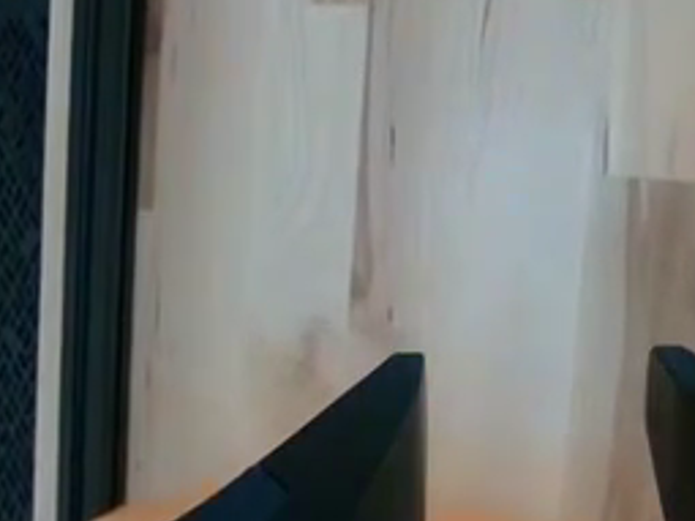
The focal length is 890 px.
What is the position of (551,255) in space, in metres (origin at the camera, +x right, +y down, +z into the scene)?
(0.075, -0.002, 0.314)

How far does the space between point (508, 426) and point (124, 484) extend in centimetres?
16.8

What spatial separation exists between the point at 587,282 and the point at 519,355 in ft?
0.12

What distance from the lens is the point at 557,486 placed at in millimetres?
321

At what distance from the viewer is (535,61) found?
310mm

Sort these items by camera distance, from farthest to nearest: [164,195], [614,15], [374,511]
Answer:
[164,195] → [614,15] → [374,511]

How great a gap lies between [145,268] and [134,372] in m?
0.04

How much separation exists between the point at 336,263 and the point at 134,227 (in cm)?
8.9

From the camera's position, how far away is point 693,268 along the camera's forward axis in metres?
0.30

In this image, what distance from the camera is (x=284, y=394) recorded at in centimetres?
35.8

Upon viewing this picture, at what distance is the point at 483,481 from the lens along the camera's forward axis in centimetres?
33.1

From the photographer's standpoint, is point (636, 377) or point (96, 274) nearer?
point (636, 377)

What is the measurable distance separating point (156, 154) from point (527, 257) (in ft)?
0.51

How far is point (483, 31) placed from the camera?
316 millimetres

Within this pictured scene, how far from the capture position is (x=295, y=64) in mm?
343

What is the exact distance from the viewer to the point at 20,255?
28.46 inches

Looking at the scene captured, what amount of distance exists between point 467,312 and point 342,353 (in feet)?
0.17

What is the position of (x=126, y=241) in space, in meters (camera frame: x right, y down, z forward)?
(-0.089, -0.008, 0.374)

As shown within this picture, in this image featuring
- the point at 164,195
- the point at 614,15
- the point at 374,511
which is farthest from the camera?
the point at 164,195

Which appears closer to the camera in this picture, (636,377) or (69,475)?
(636,377)

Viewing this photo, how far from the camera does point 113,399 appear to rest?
14.88 inches

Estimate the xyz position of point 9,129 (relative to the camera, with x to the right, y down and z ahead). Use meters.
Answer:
(-0.258, -0.101, 0.710)

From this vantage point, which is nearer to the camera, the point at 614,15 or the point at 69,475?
the point at 614,15
